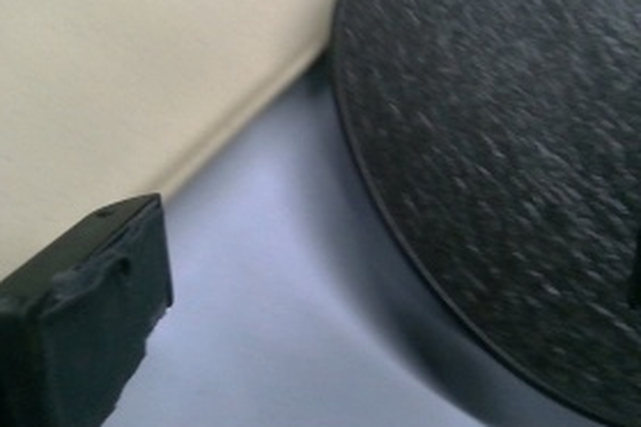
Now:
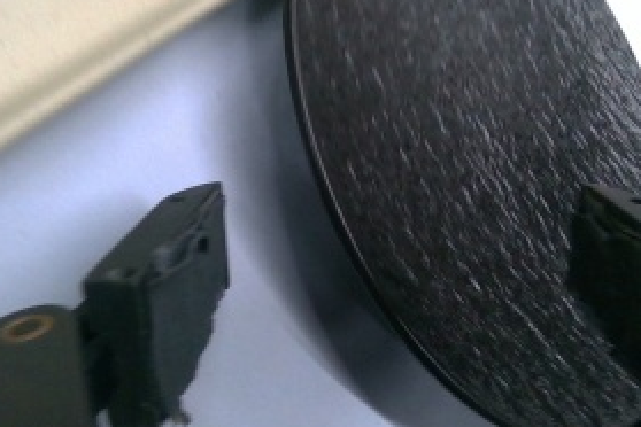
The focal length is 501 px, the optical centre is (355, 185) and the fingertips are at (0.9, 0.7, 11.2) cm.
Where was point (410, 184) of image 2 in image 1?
[470, 207]
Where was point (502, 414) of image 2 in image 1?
[593, 407]
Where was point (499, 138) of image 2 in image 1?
[558, 152]
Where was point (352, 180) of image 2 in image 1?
[411, 209]
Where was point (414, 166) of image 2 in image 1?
[472, 190]
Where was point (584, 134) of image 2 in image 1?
out of view
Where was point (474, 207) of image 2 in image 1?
[540, 219]
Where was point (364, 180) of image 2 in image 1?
[422, 208]
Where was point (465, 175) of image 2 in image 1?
[526, 191]
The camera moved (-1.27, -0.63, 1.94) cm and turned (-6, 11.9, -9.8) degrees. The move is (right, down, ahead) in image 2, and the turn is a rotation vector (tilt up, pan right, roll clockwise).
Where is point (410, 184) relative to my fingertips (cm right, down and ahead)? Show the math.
Match in image 1: (470, 207)
Lens distortion: small
With the camera's turn undone = (470, 207) rotated by (6, -11.9, 9.8) degrees = (364, 165)
Shift in x = 364 − 410 = -46 px
Pixels from centre = 364 − 355 = 9 px
Depth = (focal length × move right − pixels from centre × move ahead) ÷ shift = (501 × (-1.27) − 9 × 1.94) ÷ (-46) = (-636.27 − 17.46) ÷ (-46) = -653.73 ÷ (-46) = 14.2 cm
Right of the camera = (x − centre x) × depth ÷ focal length = (410 − 355) × 14.2 ÷ 501 = 1.6 cm
Down from the camera = (y − centre y) × depth ÷ focal length = (184 − 185) × 14.2 ÷ 501 = 0.0 cm
Offset = (right, down, depth) − fingertips = (1.6, 0.0, 14.2) − (0.9, 0.7, 11.2) = (0.7, -0.7, 3.0) cm
Is that point where the fingertips would close? no
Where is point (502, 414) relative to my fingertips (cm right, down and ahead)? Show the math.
Match in image 1: (593, 407)
Lens distortion: small
With the camera's turn undone = (593, 407) rotated by (6, -11.9, 9.8) degrees = (437, 360)
Shift in x = 437 − 502 = -65 px
Pixels from centre = 437 − 355 = 82 px
Depth = (focal length × move right − pixels from centre × move ahead) ÷ shift = (501 × (-1.27) − 82 × 1.94) ÷ (-65) = (-636.27 − 159.08) ÷ (-65) = -795.35 ÷ (-65) = 12.2 cm
Right of the camera = (x − centre x) × depth ÷ focal length = (502 − 355) × 12.2 ÷ 501 = 3.6 cm
Down from the camera = (y − centre y) × depth ÷ focal length = (414 − 185) × 12.2 ÷ 501 = 5.6 cm
Offset = (right, down, depth) − fingertips = (3.6, 5.6, 12.2) − (0.9, 0.7, 11.2) = (2.7, 4.9, 1.0) cm
Is that point where the fingertips would close? no
